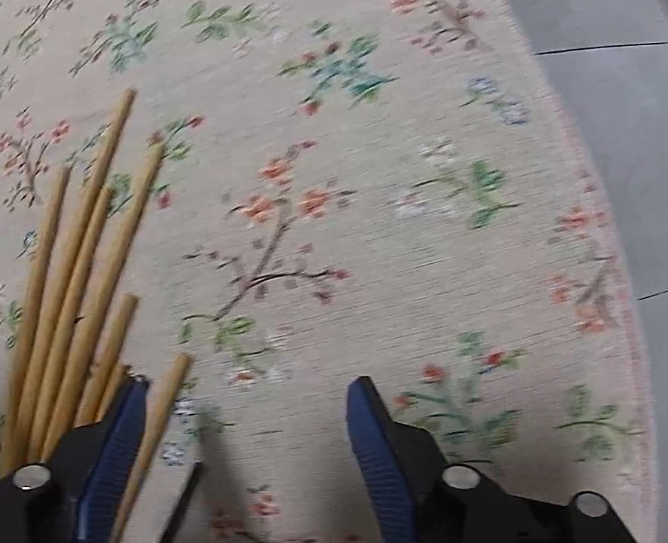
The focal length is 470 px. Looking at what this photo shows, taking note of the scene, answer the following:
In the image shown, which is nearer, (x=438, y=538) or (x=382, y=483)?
(x=438, y=538)

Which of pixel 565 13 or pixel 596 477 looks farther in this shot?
pixel 565 13

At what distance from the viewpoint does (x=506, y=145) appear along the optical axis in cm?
14.8

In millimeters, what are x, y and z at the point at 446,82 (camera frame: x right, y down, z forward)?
(43, -67, 156)

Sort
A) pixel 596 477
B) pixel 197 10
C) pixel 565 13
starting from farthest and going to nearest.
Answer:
pixel 565 13 → pixel 197 10 → pixel 596 477

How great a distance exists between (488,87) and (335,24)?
0.215 feet

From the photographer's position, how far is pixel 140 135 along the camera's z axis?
177 millimetres

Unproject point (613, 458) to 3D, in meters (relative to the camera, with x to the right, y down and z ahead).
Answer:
(0.095, 0.059, 0.124)

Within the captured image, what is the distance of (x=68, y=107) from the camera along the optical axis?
0.188m

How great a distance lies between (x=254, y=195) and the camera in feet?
0.535

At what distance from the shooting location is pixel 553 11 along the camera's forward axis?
48.5 cm

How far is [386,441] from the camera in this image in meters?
0.091

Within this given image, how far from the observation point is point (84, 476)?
0.231 ft

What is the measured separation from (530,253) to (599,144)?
1.376 feet

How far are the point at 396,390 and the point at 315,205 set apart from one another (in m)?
0.067

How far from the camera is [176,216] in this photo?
0.550ft

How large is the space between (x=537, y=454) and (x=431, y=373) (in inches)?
1.77

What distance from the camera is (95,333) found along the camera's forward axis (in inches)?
6.42

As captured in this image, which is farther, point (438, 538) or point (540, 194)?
point (540, 194)

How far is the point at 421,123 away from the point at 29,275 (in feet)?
0.580

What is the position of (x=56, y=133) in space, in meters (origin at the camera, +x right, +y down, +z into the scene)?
(-0.130, -0.067, 0.186)

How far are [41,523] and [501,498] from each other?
82 millimetres

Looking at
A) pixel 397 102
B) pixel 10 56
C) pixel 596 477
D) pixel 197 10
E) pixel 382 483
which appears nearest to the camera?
pixel 382 483
